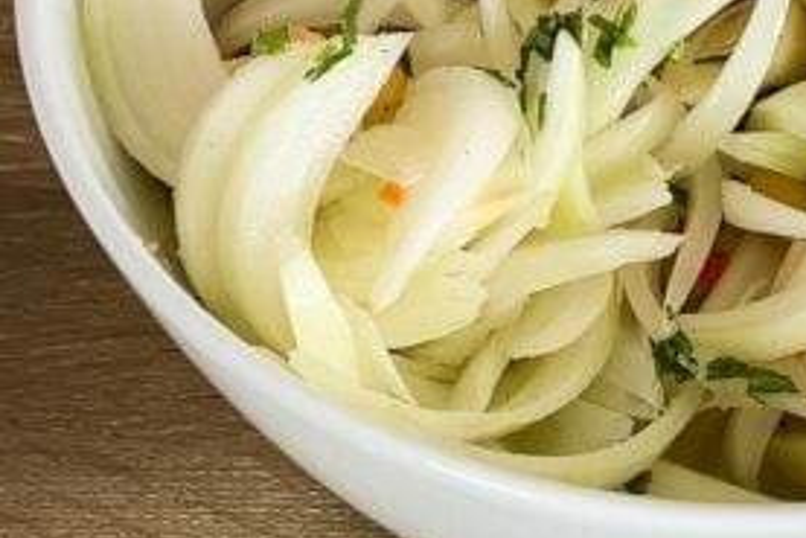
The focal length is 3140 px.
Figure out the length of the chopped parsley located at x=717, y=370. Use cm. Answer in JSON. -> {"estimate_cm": 2.8}
